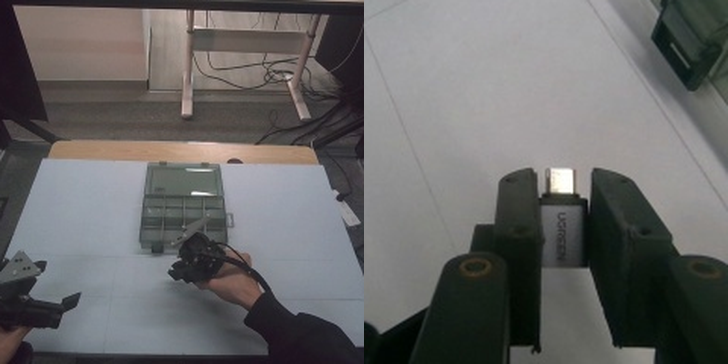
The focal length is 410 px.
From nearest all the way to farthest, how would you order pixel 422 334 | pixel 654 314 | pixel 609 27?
pixel 422 334 < pixel 654 314 < pixel 609 27

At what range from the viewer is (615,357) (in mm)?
133

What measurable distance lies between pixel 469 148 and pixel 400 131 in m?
0.031

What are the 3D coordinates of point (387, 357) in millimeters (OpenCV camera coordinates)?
(-24, 27, 61)

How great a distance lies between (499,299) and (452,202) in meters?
0.096

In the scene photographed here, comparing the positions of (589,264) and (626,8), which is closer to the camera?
(589,264)

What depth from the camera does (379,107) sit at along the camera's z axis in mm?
166

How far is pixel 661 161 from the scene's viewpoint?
0.489 ft

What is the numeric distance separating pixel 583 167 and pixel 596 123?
0.018m

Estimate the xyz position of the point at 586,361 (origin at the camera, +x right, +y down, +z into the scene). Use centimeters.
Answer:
(1.3, 5.9, 13.3)

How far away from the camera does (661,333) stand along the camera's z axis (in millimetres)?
72

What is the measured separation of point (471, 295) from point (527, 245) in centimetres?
1.5

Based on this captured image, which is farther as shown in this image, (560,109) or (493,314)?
(560,109)

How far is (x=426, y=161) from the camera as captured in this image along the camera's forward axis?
0.157 m

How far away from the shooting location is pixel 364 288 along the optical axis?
5.74 inches

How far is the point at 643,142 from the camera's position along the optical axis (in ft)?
0.498

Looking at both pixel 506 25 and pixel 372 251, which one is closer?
pixel 372 251

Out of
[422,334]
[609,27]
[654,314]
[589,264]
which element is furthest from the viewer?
[609,27]

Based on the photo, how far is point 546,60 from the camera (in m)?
0.165

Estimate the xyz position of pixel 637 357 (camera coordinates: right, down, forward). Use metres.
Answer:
(0.029, 0.057, 0.132)

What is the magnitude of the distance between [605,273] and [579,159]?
0.073m

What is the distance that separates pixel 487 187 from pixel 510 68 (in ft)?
0.167

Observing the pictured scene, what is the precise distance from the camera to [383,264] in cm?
14.8
